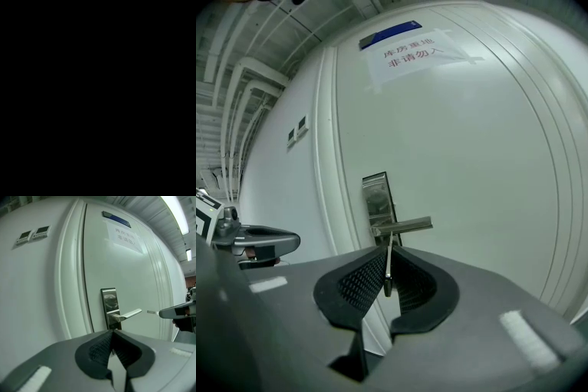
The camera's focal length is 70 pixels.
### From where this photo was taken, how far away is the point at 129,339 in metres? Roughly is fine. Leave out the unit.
0.06

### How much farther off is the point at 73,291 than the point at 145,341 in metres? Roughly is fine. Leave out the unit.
0.19

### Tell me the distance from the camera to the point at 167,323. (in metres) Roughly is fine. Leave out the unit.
0.42

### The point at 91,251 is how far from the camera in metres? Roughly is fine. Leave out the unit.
0.28

